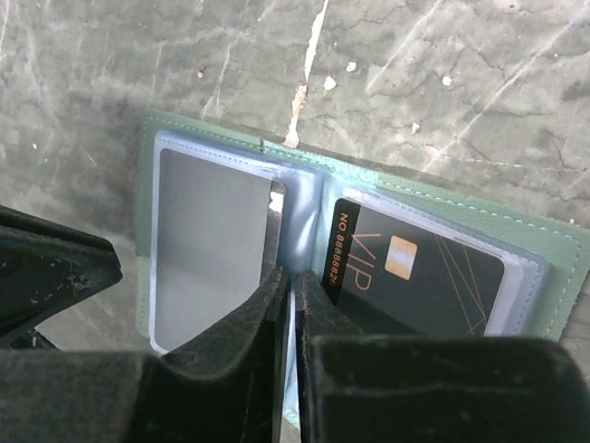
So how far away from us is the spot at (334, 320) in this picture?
0.096 metres
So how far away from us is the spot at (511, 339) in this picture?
0.034 metres
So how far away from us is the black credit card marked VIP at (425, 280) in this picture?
0.127 metres
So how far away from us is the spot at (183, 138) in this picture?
0.170 metres
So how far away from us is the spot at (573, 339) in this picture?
0.113 metres
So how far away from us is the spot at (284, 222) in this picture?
0.149 metres
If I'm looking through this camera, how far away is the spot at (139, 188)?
0.194 metres
